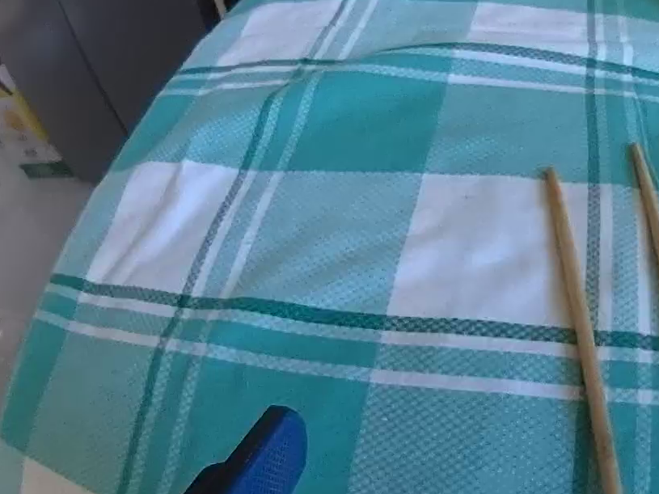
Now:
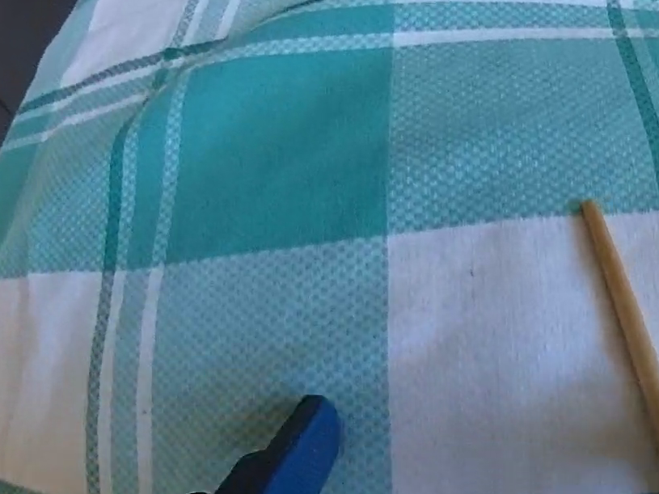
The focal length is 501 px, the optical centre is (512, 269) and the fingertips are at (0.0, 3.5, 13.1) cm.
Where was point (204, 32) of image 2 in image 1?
[330, 54]
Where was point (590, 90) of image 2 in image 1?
[559, 119]
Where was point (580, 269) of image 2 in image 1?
[533, 204]
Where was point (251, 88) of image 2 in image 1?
[358, 89]
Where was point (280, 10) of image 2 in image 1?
[383, 50]
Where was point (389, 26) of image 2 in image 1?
[447, 70]
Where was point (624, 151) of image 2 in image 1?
[571, 151]
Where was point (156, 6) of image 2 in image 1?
[297, 31]
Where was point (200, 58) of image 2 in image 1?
[327, 67]
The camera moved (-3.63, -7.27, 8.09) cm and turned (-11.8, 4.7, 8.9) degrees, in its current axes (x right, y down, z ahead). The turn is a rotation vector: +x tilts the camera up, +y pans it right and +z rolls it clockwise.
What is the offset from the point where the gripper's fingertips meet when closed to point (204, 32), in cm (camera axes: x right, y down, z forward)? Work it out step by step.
In image 1: (330, 54)
Lens distortion: too large to triangulate
Depth by eye ≈ 15.6 cm
Right of the camera ≈ -12.3 cm
Down from the camera ≈ -9.5 cm
Offset = (right, down, depth) - fingertips = (-12.3, -9.5, 15.6) - (0.0, 3.5, 13.1) = (-12.3, -13.0, 2.5) cm
If I closed now, would that point be between the fingertips? no
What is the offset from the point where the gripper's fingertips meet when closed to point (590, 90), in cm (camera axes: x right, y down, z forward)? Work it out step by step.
In image 1: (559, 119)
Lens distortion: small
With the camera's turn undone = (559, 119) rotated by (11.8, -4.7, -8.9) degrees = (486, -5)
Parallax in x = 486 - 590 = -104 px
Pixels from centre = 486 - 512 = -26 px
Depth = (focal length · move right - pixels from centre · move ahead) / parallax = (501 · (-3.63) - (-26) · 8.09) / (-104) = (-1818.63 - (-210.34)) / (-104) = -1608.29 / (-104) = 15.5 cm
Right of the camera ≈ 2.6 cm
Down from the camera ≈ -5.8 cm
Offset = (right, down, depth) - fingertips = (2.6, -5.8, 15.5) - (0.0, 3.5, 13.1) = (2.6, -9.3, 2.4) cm
If I closed now, would that point be between the fingertips? no
